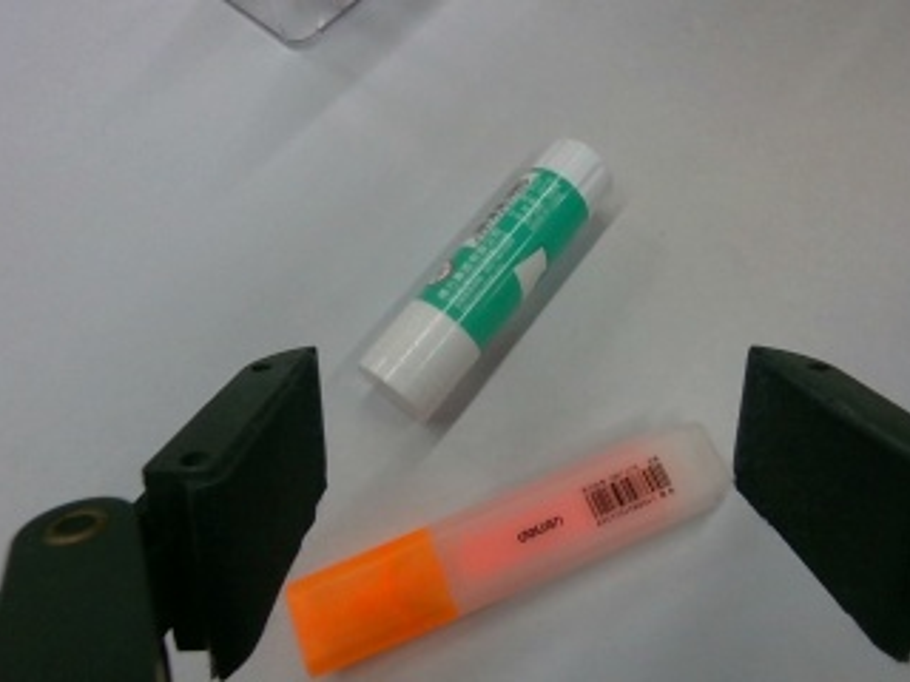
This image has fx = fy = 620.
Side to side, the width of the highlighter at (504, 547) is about 2.3 centimeters.
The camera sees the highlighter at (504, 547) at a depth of 15.7 centimeters.
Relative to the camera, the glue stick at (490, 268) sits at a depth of 17.5 centimeters.
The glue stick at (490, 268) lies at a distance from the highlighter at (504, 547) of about 7.5 centimeters.
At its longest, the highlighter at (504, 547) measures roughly 11.7 centimeters.
